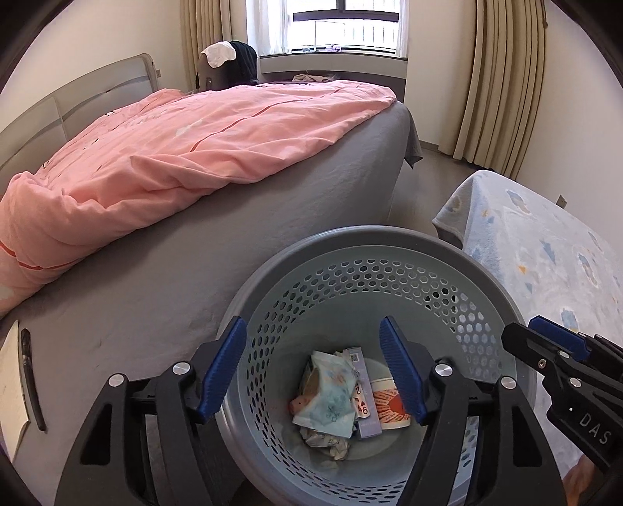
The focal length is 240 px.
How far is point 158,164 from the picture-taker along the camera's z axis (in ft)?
0.581

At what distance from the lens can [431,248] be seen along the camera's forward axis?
0.737 ft

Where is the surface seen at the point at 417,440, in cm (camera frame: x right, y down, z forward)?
(15.9, 26.3, 26.5)

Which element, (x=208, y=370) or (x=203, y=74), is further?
(x=203, y=74)

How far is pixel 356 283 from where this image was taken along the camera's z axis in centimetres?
28.0

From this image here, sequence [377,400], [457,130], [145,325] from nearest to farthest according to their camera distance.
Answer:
1. [145,325]
2. [377,400]
3. [457,130]

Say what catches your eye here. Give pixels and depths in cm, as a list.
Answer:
- bed [249, 249]: 21.9 cm
- bin [374, 241]: 24.0 cm
- wipes pack [327, 401]: 28.2 cm
- playing card [361, 407]: 29.4 cm

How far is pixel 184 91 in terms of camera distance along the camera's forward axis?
5.791 feet

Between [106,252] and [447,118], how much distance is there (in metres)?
2.026

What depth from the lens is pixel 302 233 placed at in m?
0.255

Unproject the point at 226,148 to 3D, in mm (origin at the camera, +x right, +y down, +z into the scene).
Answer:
(-108, -148, 262)

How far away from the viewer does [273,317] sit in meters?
0.222

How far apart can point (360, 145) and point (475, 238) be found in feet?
0.886

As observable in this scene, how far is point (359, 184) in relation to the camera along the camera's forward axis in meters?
0.364

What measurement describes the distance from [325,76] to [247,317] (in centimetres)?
235.3

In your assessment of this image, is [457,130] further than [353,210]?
Yes

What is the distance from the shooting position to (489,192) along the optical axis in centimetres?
34.5

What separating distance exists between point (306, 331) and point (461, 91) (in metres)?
1.885
